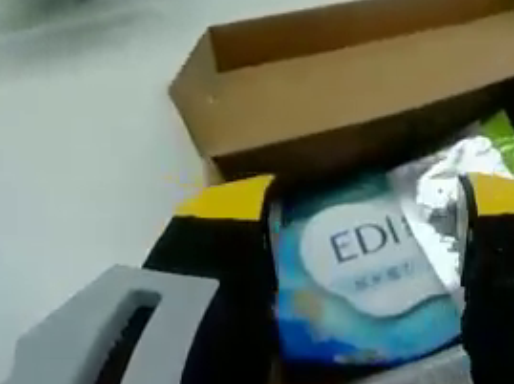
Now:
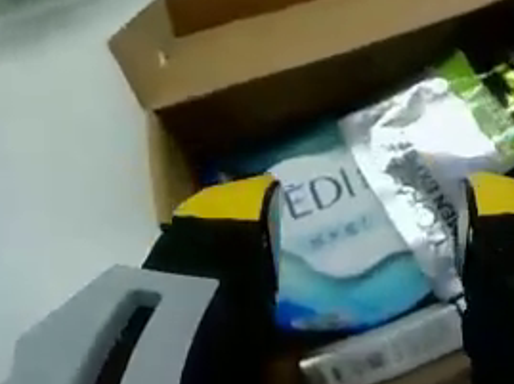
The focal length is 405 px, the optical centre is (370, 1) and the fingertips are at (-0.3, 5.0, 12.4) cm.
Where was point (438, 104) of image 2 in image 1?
[480, 160]
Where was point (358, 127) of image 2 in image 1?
[404, 178]
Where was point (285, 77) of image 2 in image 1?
[344, 130]
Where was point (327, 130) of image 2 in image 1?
[375, 180]
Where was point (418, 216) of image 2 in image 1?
[455, 261]
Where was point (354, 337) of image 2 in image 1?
[390, 370]
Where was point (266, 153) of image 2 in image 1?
[315, 198]
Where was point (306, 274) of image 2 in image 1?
[347, 312]
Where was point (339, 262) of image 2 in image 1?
[379, 303]
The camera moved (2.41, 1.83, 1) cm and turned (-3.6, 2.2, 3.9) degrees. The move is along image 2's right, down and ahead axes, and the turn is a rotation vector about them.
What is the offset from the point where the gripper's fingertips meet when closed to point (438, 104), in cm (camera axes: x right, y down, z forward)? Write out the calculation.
Same point in image 1: (480, 160)
Lens distortion: too large to triangulate
Depth by eye ≈ 21.4 cm
Right of the camera ≈ 3.7 cm
Down from the camera ≈ 5.6 cm
From the fingertips = (right, down, depth) − fingertips = (3.7, 5.6, 21.4) − (-0.3, 5.0, 12.4) = (4.0, 0.6, 9.0) cm
Between the fingers? no
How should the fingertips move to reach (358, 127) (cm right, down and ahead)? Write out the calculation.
Same point in image 1: (404, 178)
Lens distortion: too large to triangulate
Depth by eye ≈ 21.3 cm
Right of the camera ≈ -0.7 cm
Down from the camera ≈ 6.9 cm
From the fingertips = (right, down, depth) − fingertips = (-0.7, 6.9, 21.3) − (-0.3, 5.0, 12.4) = (-0.4, 1.9, 8.9) cm
Between the fingers? no
